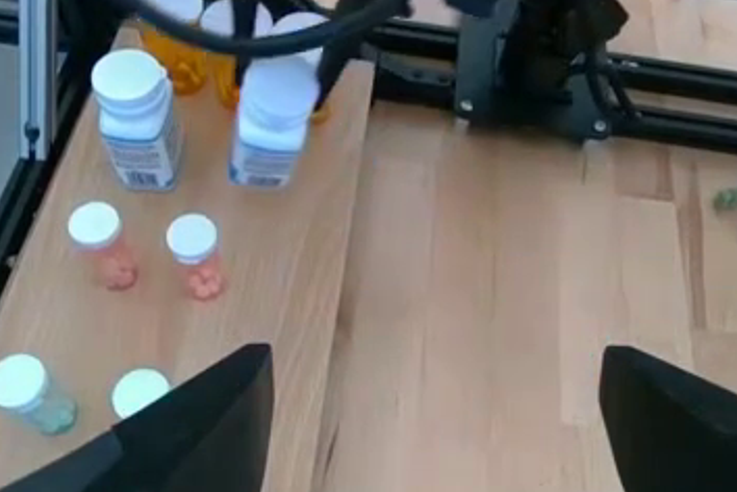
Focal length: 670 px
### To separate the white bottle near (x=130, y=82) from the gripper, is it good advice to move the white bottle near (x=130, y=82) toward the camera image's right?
no

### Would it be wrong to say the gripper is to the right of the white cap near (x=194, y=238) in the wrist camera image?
no

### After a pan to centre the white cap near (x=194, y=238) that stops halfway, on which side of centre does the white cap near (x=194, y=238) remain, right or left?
left

